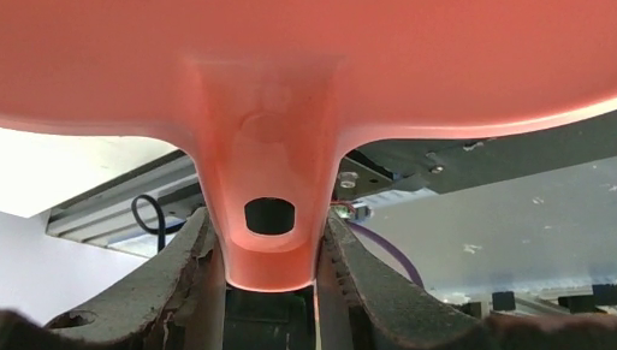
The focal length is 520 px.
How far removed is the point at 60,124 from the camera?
92 mm

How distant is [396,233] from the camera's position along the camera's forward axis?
0.483m

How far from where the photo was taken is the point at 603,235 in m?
0.451

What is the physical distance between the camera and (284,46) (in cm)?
10.0

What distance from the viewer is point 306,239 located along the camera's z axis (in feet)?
0.390

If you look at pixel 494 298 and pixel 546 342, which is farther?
pixel 494 298

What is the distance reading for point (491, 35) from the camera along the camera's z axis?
9.9 centimetres

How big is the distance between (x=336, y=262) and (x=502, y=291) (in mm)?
683

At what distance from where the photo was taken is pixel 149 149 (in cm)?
33.0

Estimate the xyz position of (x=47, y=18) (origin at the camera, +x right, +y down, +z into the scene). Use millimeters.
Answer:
(-49, -30, 95)

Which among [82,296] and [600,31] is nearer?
[600,31]

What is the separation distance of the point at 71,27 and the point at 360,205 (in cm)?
32.9

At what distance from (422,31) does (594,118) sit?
0.673ft

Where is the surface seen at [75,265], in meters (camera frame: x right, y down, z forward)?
(-0.267, 0.103, 0.585)

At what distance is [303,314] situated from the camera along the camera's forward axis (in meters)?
0.332

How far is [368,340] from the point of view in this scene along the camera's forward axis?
64mm

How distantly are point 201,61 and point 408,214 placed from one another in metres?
0.348

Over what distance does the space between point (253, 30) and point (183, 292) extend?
5.1 centimetres

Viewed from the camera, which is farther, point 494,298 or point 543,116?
point 494,298

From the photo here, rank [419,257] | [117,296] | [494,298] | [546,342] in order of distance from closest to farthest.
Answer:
[546,342] → [117,296] → [419,257] → [494,298]

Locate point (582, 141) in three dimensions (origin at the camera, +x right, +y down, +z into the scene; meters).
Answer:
(0.149, -0.018, 0.291)

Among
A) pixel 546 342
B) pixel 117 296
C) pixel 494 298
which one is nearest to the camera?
pixel 546 342

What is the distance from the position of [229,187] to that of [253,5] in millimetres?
37
